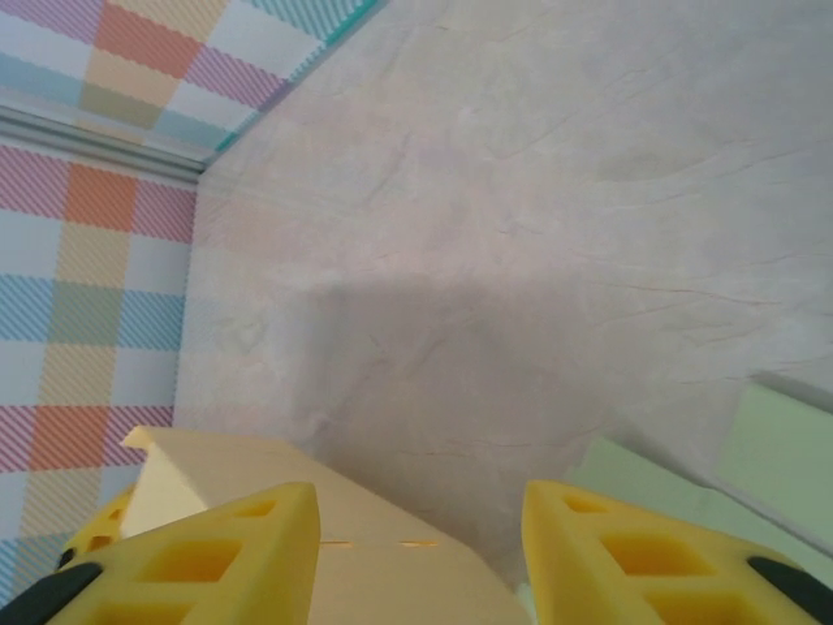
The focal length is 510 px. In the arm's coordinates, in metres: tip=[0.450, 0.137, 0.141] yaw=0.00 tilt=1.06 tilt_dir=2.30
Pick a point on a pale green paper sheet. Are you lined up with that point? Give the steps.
Pale green paper sheet: pixel (776, 456)
Where the gripper would land if it went straight down: (710, 474)
Offset right in the image ≈ 0.021 m
Offset up in the image ≈ 0.006 m
Image right, in the arm's axes = (cos(yaw), sin(yaw)) = (cos(0.00), sin(0.00)) = (1.000, 0.000)
Image up, in the arm's axes = (-sin(yaw), cos(yaw)) = (0.000, 1.000)
Move = offset right × image right + offset up × image up = 0.021 × (1.000, 0.000) + 0.006 × (0.000, 1.000) = (0.021, 0.006) m
New position = tip + move = (0.450, 0.137) + (0.021, 0.006) = (0.471, 0.143) m
Length of the move = √(0.021² + 0.006²) = 0.022 m
Lined up (within 0.02 m)? 0.022 ≥ 0.02, so no
